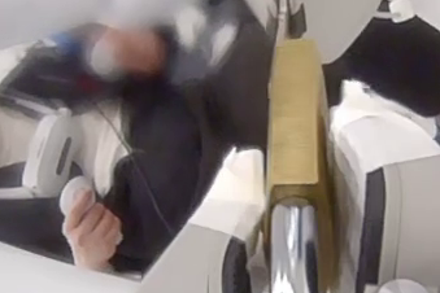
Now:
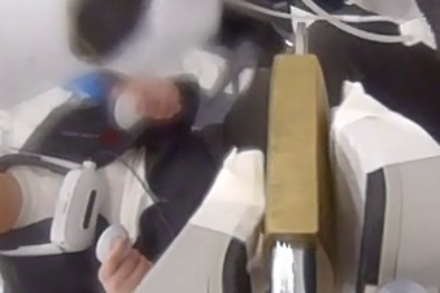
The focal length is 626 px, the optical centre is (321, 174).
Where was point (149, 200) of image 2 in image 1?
[125, 150]
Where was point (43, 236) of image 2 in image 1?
[15, 180]
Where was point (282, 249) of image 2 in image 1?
moved
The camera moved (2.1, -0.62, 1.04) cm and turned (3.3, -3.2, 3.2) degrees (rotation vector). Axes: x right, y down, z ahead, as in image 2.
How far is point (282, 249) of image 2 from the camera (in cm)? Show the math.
In image 1: it moved, so can't triangulate
Depth by eye ≈ 10.7 cm
